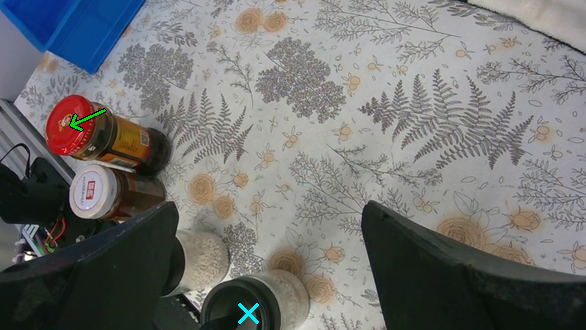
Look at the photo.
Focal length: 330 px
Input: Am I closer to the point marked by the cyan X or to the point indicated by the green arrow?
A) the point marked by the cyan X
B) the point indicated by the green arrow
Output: A
